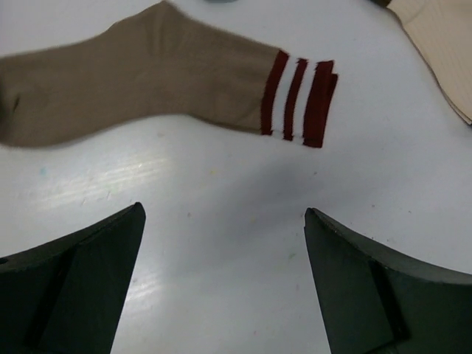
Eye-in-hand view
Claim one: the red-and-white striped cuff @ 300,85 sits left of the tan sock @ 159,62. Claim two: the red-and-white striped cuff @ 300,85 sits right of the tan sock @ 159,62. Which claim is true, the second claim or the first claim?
the second claim
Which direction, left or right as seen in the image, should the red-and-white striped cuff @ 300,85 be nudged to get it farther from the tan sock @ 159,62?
right
